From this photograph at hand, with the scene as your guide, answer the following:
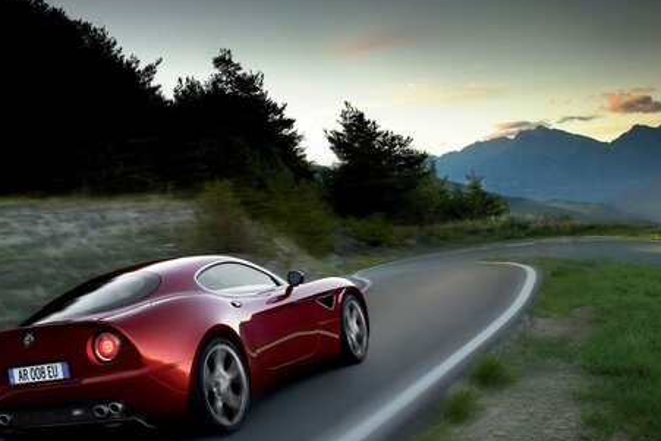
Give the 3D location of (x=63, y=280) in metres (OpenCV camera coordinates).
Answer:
(-3.70, 0.83, 11.94)

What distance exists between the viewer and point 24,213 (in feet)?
49.2

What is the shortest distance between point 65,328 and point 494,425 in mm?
2807

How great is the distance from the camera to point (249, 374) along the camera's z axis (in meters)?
6.18

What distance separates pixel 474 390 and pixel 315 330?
1.57 meters

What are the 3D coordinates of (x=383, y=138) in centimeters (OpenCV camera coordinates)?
(411, -639, 6781)

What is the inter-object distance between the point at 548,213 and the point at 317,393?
5425 centimetres

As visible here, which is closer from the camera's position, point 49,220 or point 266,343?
point 266,343

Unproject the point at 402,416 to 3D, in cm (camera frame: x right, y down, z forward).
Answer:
(50, 137, 600)

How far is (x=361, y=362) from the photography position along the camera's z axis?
8.24 m

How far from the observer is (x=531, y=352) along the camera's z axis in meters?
8.37

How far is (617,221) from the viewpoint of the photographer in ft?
194

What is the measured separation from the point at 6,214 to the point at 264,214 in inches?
365

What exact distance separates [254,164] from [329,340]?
37881 mm

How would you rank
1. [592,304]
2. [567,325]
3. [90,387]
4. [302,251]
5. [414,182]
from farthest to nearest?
[414,182], [302,251], [592,304], [567,325], [90,387]

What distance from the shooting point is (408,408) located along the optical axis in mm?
6271

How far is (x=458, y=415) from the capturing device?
5816 millimetres

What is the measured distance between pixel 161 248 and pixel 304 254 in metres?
8.25

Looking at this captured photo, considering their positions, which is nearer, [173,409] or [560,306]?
[173,409]

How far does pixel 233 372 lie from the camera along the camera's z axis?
6002mm

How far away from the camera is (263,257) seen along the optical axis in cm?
1927

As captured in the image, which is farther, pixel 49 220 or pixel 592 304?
pixel 49 220

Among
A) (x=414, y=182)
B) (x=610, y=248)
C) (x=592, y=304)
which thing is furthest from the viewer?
(x=414, y=182)
